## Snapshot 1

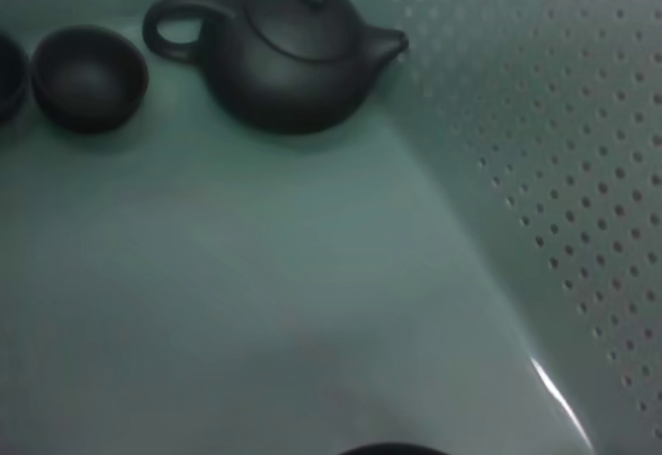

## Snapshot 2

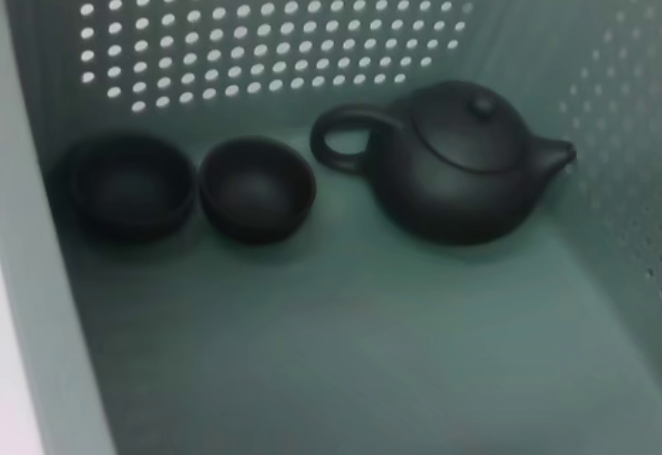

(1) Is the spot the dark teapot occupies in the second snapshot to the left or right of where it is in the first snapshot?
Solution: Right.
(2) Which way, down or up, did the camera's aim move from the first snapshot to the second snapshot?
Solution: Up.
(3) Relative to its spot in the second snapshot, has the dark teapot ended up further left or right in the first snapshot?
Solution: Left.
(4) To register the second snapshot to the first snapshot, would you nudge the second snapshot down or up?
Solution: Up.
